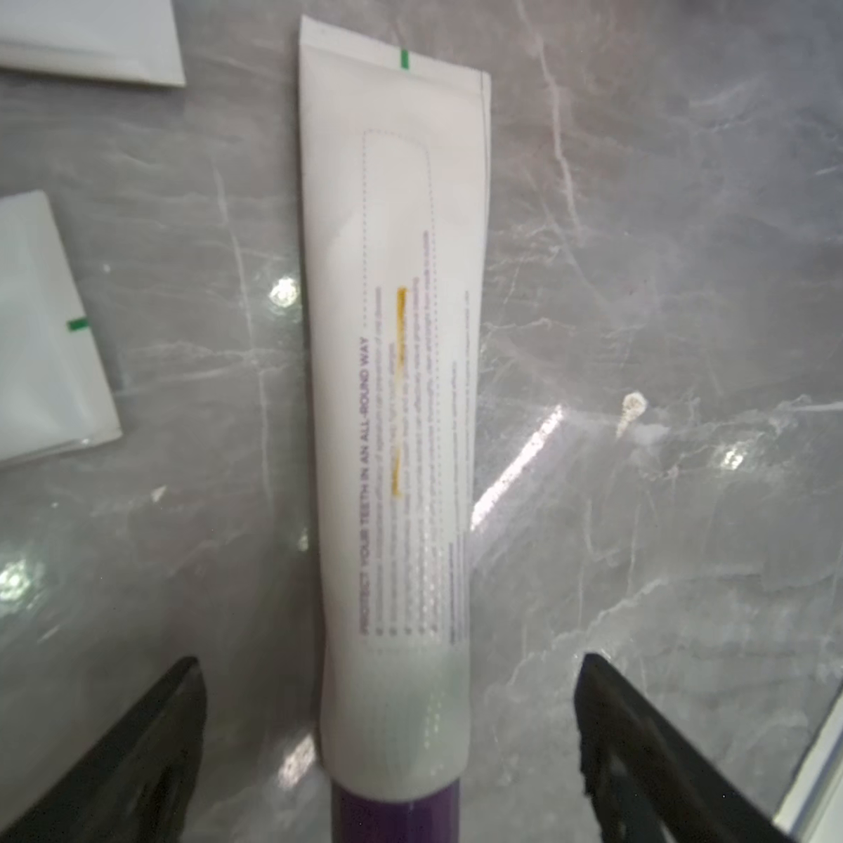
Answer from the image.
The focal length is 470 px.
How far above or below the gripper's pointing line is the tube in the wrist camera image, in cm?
9.4 up
